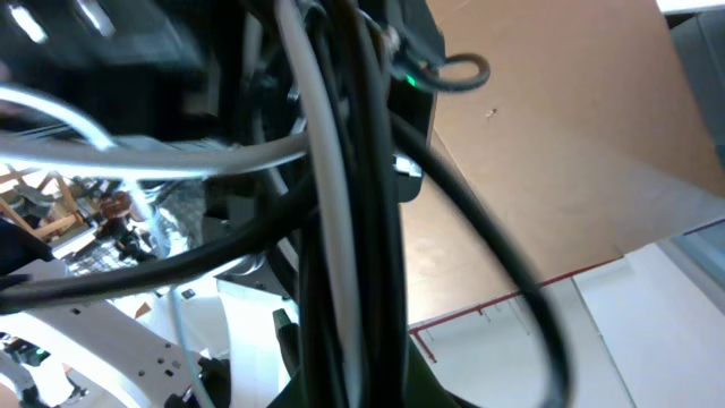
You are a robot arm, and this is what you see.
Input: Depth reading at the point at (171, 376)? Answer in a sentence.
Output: Looking through the camera, the point at (171, 376) is about 360mm away.
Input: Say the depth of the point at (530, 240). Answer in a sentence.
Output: Along the camera's viewing axis, the point at (530, 240) is 808mm out.
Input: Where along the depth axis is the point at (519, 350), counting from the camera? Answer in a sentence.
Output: The distance from the camera to the point at (519, 350) comes out to 2596mm.
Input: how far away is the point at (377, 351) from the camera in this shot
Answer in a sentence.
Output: Looking through the camera, the point at (377, 351) is about 67mm away.
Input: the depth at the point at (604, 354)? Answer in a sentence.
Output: The camera sees the point at (604, 354) at a depth of 1875mm.
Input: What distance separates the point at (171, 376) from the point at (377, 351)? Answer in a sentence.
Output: The actual distance between the point at (171, 376) and the point at (377, 351) is close to 379mm.
